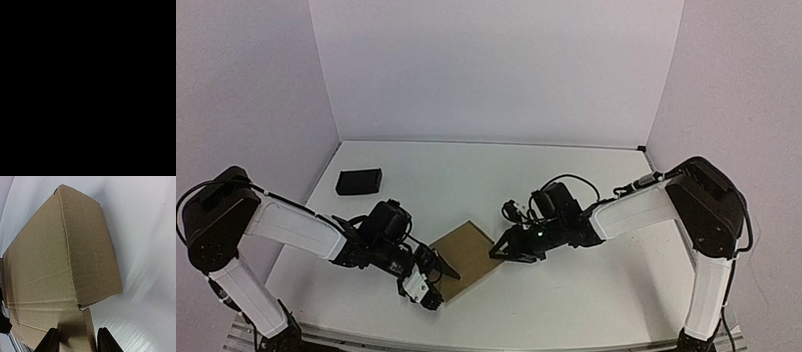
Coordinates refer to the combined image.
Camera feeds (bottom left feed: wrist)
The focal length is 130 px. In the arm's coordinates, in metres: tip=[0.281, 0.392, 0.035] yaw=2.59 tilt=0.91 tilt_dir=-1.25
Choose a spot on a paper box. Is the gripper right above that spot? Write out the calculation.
Paper box: at (59, 250)
Where the gripper would land: (78, 334)
Offset right in the image: about -0.005 m
Offset up in the image: about 0.063 m
Image right, in the arm's axes = (cos(yaw), sin(yaw)) = (cos(2.59), sin(2.59)) = (-0.852, 0.524)
Image up, in the arm's axes = (-sin(yaw), cos(yaw)) = (-0.524, -0.852)
Move = offset right * image right + offset up * image up = -0.005 * (-0.852, 0.524) + 0.063 * (-0.524, -0.852) = (-0.029, -0.056) m
Target = tip + move = (0.281, 0.392) + (-0.029, -0.056) = (0.252, 0.336) m
Length of the move = sqrt((-0.029)^2 + (-0.056)^2) = 0.063 m
Lined up (within 0.02 m)? 0.063 >= 0.02, so no
